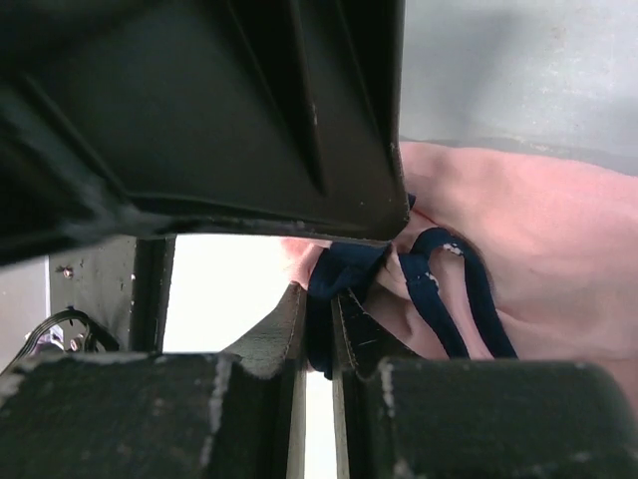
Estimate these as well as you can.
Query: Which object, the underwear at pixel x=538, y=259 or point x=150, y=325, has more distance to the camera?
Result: Point x=150, y=325.
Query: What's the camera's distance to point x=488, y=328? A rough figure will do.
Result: About 12cm.
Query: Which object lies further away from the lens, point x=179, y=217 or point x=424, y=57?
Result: Point x=424, y=57.
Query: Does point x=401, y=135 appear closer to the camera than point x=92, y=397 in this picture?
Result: No.
